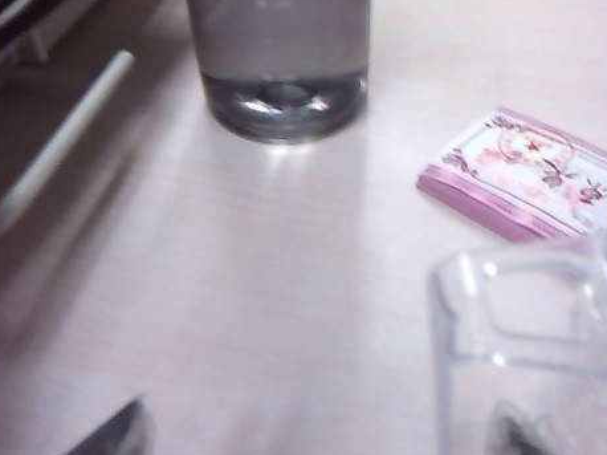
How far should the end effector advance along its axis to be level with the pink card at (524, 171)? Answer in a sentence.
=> The approach depth from the fingertips to the pink card at (524, 171) is about 134 mm.
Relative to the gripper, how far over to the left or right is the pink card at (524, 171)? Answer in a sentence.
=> The left/right displacement of the pink card at (524, 171) relative to the tool tip is 63 mm to the right.
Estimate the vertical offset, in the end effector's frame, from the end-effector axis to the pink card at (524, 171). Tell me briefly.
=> It's 24 mm down.
